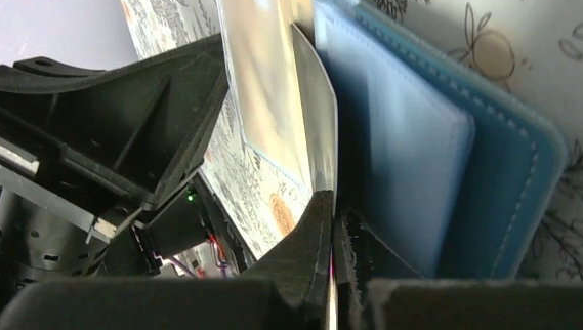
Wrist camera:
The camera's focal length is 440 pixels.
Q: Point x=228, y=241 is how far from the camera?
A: Approx. 0.436 m.
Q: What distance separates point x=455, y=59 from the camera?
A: Approx. 0.091 m.
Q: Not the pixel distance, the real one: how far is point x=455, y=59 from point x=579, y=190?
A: Approx. 0.036 m.
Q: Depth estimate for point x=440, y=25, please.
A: Approx. 0.091 m.
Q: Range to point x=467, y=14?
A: Approx. 0.083 m.
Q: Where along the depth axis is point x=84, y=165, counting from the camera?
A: Approx. 0.206 m.
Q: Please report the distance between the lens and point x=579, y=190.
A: Approx. 0.075 m.
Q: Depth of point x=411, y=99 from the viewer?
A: Approx. 0.096 m.
